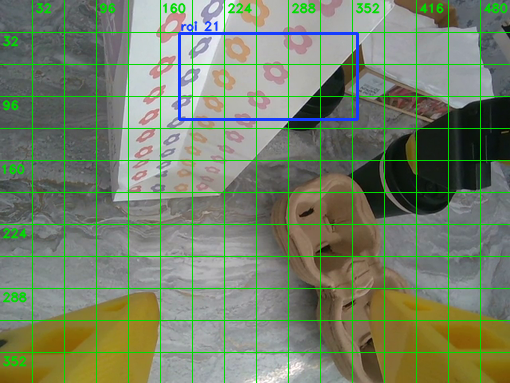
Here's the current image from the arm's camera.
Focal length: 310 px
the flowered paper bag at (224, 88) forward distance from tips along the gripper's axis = 12.4 cm
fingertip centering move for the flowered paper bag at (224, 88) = 2.3 cm to the left, 4.7 cm up
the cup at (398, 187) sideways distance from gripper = 13.6 cm to the right
